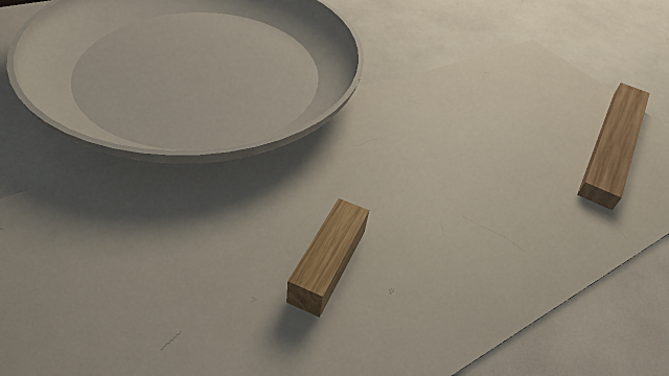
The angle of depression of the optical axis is 46 deg.
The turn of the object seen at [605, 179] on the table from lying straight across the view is 59 deg.
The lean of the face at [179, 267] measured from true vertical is 90 deg.
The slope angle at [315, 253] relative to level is 0 deg.
